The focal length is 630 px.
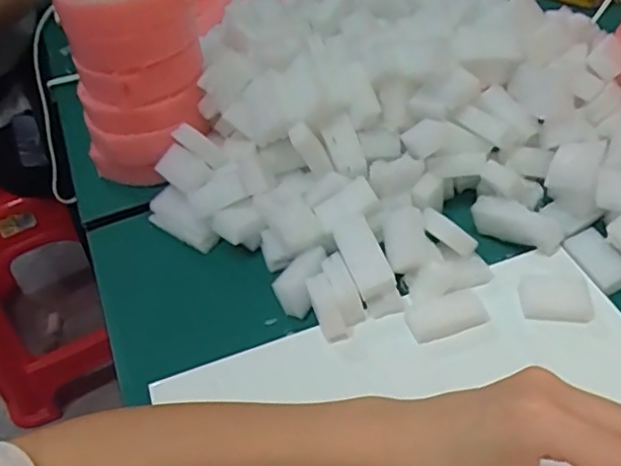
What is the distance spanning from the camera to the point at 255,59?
497mm

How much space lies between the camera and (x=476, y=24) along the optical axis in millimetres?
511

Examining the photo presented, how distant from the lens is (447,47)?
1.590 ft

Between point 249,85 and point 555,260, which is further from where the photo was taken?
point 249,85

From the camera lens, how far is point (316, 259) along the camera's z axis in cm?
44.6

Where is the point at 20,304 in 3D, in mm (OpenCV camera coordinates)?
(-635, 156, 1388)

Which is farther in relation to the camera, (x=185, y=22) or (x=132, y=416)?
(x=185, y=22)

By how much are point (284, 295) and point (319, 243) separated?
0.046 metres

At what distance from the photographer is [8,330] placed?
1155 millimetres

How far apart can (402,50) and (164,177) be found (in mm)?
216

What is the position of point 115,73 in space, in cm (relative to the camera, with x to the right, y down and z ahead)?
(-14.6, -11.9, 47.4)

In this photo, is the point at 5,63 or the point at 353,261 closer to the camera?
the point at 353,261

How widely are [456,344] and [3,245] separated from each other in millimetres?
844

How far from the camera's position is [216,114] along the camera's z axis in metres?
0.528

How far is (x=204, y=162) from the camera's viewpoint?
499 millimetres

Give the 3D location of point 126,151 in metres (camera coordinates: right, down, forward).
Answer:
(-0.152, -0.067, 0.521)

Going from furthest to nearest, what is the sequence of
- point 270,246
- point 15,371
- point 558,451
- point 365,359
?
point 15,371 > point 270,246 > point 365,359 > point 558,451

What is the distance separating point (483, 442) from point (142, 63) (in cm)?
36.1

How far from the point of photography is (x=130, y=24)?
44.2 centimetres

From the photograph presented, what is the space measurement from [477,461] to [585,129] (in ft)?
1.015

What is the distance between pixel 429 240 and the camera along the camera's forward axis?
440mm

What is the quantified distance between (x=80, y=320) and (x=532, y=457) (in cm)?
142.0

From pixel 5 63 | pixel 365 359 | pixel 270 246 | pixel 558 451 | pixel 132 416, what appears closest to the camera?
pixel 558 451
